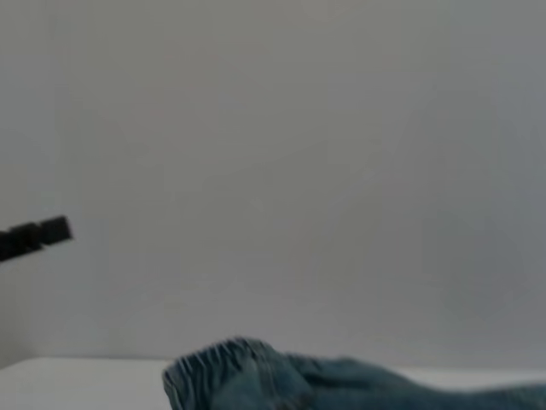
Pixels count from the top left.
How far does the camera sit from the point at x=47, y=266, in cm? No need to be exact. 71 cm
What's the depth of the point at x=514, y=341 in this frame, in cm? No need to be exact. 43 cm
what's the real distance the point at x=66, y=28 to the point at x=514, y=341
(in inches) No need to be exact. 23 in
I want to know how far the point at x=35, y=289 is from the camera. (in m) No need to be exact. 0.74 m
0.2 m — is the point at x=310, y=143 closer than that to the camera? No
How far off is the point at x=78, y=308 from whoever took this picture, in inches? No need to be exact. 28 in
